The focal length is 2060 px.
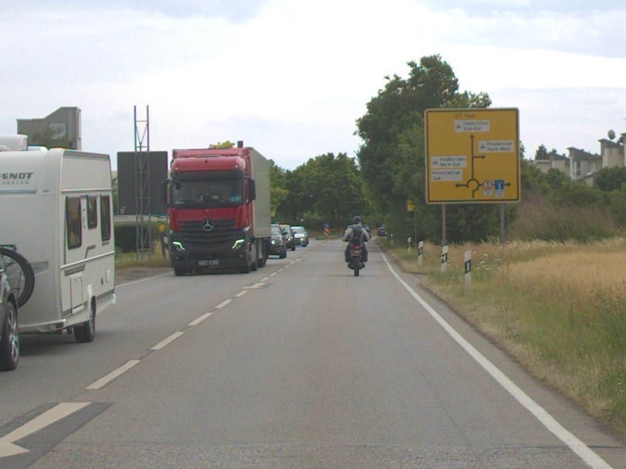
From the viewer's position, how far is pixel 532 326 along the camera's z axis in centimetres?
2764

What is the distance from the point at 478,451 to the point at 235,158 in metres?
51.8

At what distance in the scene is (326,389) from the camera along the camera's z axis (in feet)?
60.9

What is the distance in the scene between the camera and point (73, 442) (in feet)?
45.7

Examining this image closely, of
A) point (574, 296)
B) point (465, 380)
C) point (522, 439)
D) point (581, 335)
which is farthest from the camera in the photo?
point (574, 296)

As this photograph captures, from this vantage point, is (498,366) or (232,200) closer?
(498,366)

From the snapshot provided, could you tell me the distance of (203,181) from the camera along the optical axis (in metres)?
66.7

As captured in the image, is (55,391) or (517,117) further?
(517,117)

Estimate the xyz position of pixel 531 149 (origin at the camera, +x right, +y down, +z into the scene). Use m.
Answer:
(8.11, -3.15, 76.70)

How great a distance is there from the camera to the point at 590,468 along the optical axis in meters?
12.7

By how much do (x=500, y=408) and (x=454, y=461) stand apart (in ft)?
12.6

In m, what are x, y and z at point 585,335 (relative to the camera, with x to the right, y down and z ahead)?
(3.32, 1.22, 25.08)

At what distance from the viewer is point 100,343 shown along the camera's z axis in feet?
84.5

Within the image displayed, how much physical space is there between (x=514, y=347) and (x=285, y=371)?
16.3 feet

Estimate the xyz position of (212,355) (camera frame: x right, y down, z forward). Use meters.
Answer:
(-1.11, 1.33, 22.94)

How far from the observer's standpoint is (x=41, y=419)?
51.3 feet

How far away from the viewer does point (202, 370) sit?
20767 millimetres

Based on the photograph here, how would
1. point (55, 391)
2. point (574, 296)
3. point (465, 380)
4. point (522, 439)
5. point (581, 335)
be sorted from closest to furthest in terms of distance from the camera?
point (522, 439) < point (55, 391) < point (465, 380) < point (581, 335) < point (574, 296)

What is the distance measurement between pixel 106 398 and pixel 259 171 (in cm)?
4764

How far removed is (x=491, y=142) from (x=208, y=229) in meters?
15.9

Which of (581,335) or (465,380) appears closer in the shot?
(465,380)

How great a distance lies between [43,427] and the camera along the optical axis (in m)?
15.0

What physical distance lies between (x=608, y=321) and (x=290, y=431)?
10830mm
